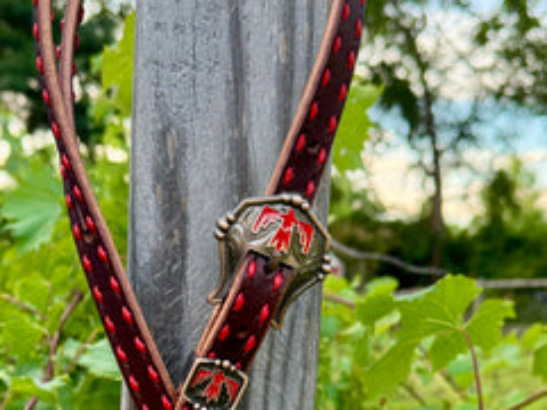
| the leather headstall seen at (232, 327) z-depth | 534 millimeters |
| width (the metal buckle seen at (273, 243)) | 53 millimeters |
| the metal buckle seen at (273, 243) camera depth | 524 millimeters |
